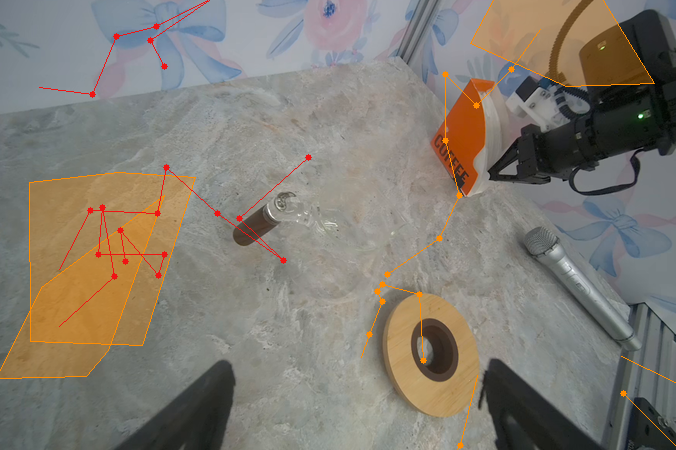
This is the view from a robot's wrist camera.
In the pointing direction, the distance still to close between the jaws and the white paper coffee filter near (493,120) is 37 cm.
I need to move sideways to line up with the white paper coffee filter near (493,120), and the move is 22 cm right.
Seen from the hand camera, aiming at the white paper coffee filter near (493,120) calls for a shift up.
